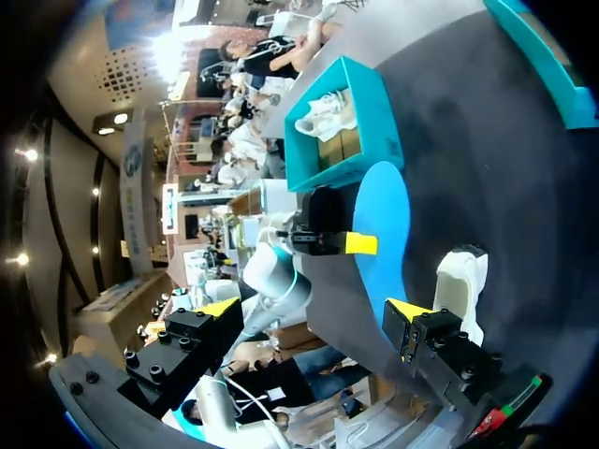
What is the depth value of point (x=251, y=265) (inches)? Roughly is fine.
About 17 in from the camera.
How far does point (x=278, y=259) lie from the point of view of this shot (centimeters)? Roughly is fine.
The camera is 43 cm from point (x=278, y=259).
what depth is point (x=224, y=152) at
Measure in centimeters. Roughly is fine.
Roughly 202 cm.
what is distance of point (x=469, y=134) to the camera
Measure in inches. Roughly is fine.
It's about 10 in away.
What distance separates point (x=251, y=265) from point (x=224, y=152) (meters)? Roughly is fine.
Around 2.07 m.
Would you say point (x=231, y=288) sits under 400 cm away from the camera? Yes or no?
yes
